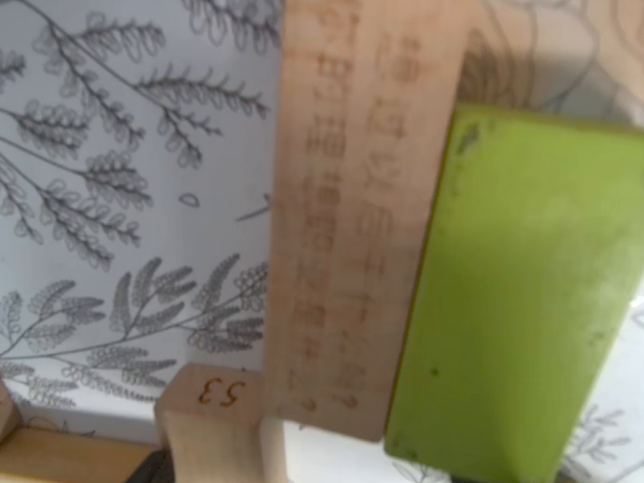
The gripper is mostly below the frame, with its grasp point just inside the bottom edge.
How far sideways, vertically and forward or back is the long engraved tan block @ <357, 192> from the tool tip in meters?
0.007 right, 0.064 up, 0.004 back
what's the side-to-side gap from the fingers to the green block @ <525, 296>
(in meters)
0.032 right
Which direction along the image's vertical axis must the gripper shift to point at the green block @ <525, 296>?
up
